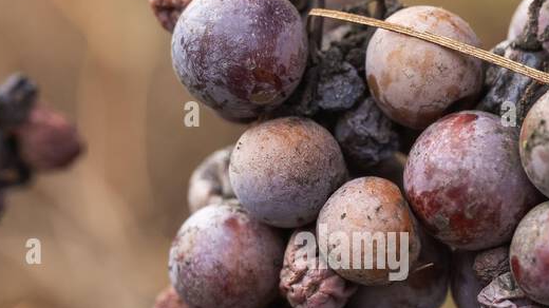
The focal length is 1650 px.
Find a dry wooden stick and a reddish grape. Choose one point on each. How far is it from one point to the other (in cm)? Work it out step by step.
Dry wooden stick: at (474, 52), depth ≈ 17.4 cm
Reddish grape: at (240, 49), depth ≈ 17.5 cm
Offset in the image plane ≈ 2.5 cm
Depth offset = 17.5 - 17.4 = 0.1 cm
Distance = sqrt(offset in the image plane^2 + depth offset^2) = sqrt(2.5^2 + 0.1^2) = 2.5 cm
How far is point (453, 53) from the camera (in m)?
0.17
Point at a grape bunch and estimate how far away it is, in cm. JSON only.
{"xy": [442, 204], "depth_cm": 17.2}
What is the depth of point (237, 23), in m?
0.18
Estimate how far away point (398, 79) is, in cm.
17.6
